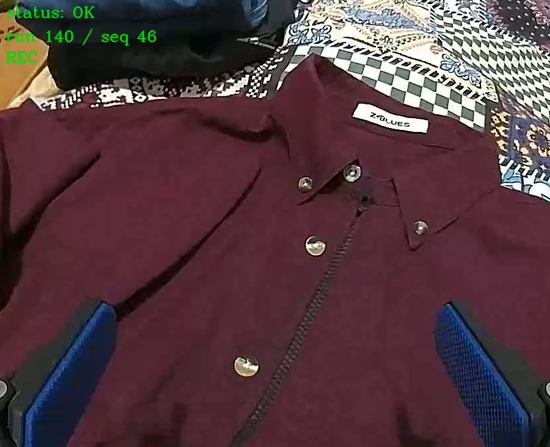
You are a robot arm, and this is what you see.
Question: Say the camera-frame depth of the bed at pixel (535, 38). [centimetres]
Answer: 51.2

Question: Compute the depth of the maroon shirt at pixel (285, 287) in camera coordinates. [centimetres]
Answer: 23.2

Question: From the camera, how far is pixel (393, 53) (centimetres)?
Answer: 37.1

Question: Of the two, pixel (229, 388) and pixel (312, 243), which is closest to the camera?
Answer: pixel (229, 388)

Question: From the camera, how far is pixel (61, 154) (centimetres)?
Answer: 27.3

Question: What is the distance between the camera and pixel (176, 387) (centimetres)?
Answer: 18.5

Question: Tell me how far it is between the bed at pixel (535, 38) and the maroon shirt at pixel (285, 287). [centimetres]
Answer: 60.4

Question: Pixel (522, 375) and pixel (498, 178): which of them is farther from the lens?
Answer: pixel (498, 178)

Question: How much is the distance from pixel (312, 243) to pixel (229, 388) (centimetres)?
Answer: 10.5

